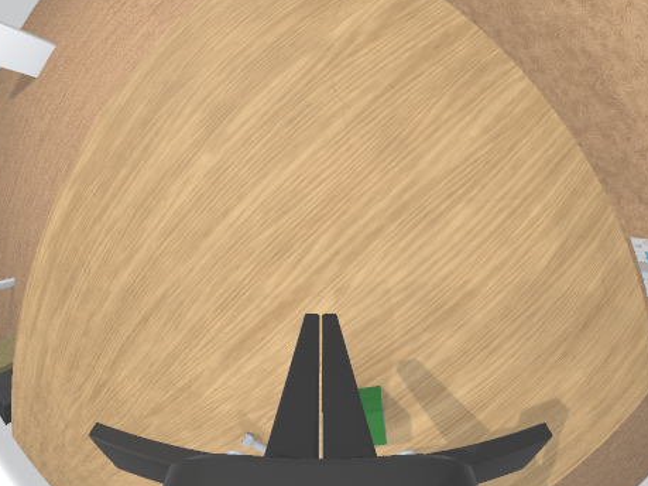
viewer distance to the bolt near 253,442 (mm): 197
viewer distance to the spot at pixel 585,95 (mm): 282
viewer distance to the spot at pixel 496,10 (mm): 308
viewer distance to the spot at pixel 422,420 (mm): 186
viewer distance to the spot at pixel 273,365 (mm): 195
viewer distance to the spot at pixel 390,358 (mm): 184
true distance the spot at pixel 390,358 to the spot at pixel 273,365 (mm): 84
